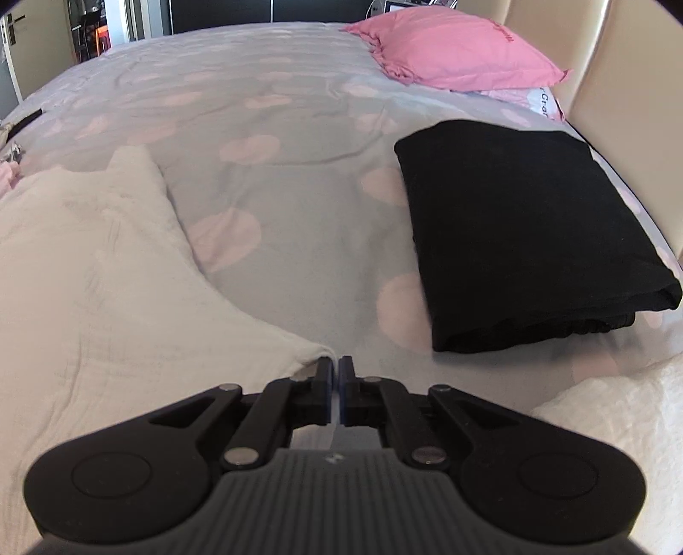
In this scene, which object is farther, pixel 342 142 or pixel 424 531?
pixel 342 142

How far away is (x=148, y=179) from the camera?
0.876ft

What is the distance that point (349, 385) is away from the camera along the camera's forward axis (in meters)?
0.102

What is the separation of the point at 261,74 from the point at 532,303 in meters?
0.618

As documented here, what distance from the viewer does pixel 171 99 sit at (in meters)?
0.445

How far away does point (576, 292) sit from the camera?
164 mm

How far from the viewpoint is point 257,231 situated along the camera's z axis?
0.882 feet

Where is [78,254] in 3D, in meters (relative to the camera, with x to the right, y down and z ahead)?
(-0.253, -0.033, 0.238)

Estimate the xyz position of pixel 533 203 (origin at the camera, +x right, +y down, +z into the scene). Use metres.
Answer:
(0.147, -0.063, 0.200)

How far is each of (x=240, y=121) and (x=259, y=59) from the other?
0.372 metres

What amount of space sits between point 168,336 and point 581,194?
0.345m

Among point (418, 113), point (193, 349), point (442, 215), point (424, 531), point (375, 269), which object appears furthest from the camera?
point (418, 113)

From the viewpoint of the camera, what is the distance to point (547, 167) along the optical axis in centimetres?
21.9

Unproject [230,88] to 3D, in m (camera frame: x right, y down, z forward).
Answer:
(-0.189, -0.355, 0.469)

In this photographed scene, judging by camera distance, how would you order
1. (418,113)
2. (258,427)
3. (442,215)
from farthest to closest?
(418,113) > (442,215) > (258,427)

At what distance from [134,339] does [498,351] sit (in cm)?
27.1

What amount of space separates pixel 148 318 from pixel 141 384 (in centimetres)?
5.1

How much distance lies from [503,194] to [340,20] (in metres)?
2.230

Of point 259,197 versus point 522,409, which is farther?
point 259,197

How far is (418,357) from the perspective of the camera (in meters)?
0.214

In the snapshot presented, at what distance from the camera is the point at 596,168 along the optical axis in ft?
0.752

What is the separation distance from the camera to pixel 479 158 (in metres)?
0.230

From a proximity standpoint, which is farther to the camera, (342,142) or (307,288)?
(342,142)
